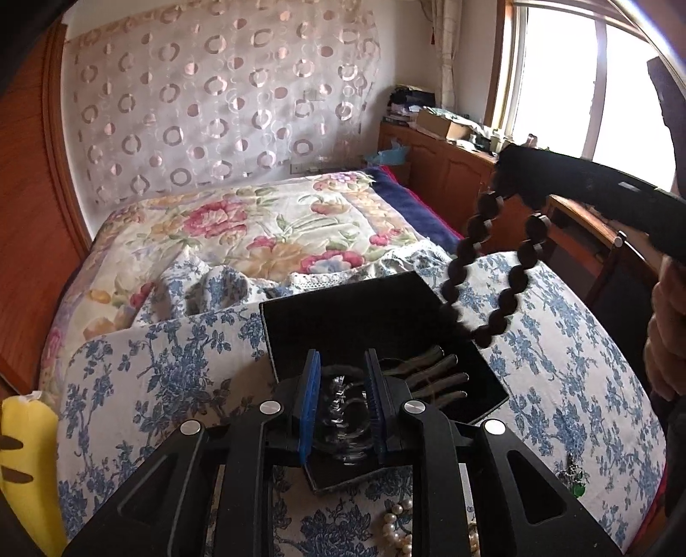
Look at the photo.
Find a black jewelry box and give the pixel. 343,313
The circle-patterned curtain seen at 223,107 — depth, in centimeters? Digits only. 132
